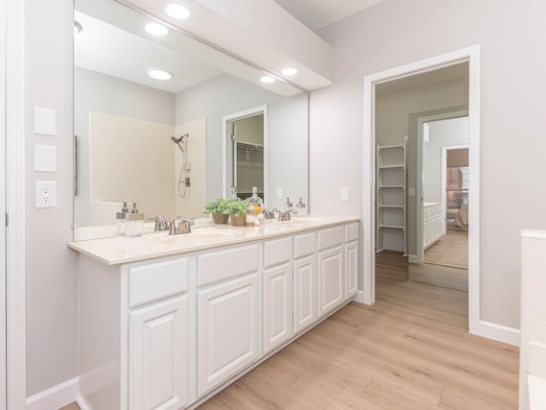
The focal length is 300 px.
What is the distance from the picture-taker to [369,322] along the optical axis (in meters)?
2.49

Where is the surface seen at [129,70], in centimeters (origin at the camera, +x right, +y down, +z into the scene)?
(-90, -84, 184)

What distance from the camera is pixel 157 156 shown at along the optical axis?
6.52ft

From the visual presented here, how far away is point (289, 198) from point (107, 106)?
1.83 meters

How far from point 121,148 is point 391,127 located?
187 inches

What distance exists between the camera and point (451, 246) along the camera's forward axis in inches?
214

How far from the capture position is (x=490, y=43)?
2.15 meters

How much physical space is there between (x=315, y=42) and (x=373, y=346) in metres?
2.56

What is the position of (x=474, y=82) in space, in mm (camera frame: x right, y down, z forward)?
(1478, -902, 2200)

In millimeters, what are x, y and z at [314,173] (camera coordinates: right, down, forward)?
(435, -336, 3141)

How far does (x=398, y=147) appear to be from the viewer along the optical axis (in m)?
5.22

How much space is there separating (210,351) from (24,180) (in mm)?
1205

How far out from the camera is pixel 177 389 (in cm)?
133

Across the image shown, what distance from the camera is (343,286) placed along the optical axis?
2.62 m

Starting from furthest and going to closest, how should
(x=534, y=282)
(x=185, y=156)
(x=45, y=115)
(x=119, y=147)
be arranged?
1. (x=185, y=156)
2. (x=119, y=147)
3. (x=45, y=115)
4. (x=534, y=282)

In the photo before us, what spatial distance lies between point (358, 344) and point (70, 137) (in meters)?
2.22

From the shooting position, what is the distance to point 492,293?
220cm

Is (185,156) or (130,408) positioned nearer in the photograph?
(130,408)

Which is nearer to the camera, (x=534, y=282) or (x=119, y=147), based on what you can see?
(x=534, y=282)

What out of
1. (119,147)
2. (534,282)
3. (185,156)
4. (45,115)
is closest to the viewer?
(534,282)

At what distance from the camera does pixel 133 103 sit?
1.87 m

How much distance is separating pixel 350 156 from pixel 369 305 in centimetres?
144

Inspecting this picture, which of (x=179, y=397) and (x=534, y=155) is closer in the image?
(x=179, y=397)
